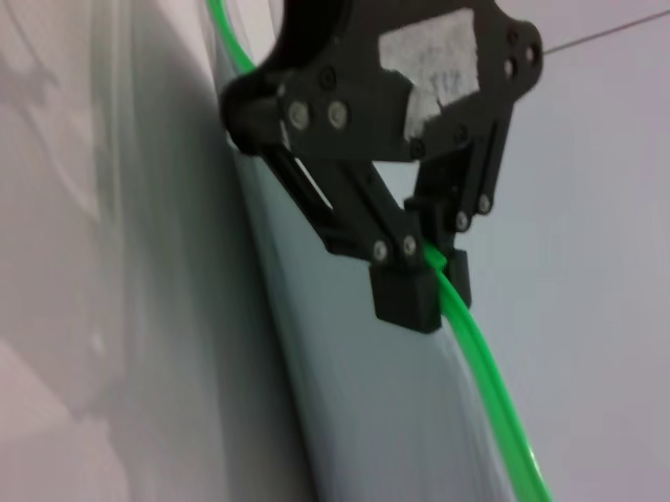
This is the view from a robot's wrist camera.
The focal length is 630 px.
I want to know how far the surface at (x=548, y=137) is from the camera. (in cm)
48.9 centimetres.

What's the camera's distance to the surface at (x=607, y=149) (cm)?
47.6 centimetres.

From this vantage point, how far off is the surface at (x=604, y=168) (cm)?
47.1 centimetres.

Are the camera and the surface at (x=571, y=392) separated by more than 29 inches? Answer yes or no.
No.

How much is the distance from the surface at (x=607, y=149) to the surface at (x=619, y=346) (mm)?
150 millimetres.

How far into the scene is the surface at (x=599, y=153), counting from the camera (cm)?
47.6 centimetres.

